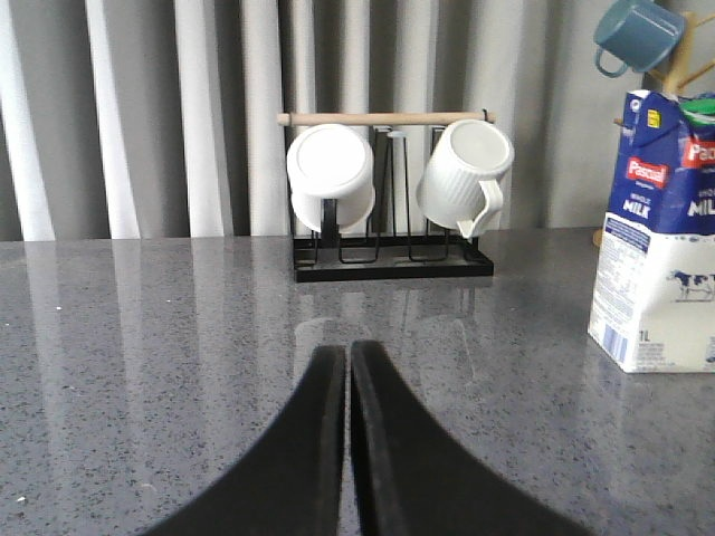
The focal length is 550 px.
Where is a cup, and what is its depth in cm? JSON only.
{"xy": [460, 195], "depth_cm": 56.2}
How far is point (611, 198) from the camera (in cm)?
43.8
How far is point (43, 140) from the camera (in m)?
0.708
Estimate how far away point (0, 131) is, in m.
0.723
